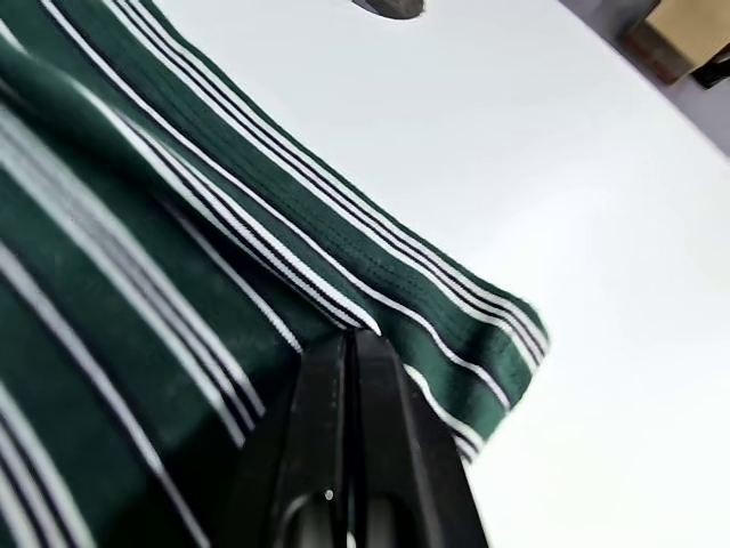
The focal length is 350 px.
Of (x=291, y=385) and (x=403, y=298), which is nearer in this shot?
(x=291, y=385)

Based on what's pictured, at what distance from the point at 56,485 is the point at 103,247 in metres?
0.060

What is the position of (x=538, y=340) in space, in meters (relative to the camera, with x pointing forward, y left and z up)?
(0.116, -0.059, -0.014)

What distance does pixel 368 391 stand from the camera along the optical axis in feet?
0.219

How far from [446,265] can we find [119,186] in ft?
0.328

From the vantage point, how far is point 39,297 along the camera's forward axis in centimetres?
9.0

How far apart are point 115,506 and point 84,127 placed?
103 mm

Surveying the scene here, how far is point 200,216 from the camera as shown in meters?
0.096

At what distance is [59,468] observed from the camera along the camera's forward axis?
8.2 centimetres

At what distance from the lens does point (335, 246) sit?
0.104m

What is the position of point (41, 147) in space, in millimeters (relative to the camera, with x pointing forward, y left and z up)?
(99, 93, 44)

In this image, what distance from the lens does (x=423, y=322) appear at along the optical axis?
0.101 m

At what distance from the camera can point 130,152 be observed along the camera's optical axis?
98 millimetres

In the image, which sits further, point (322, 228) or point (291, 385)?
point (322, 228)

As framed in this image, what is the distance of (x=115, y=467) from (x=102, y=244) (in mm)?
58

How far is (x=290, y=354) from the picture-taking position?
3.63 inches
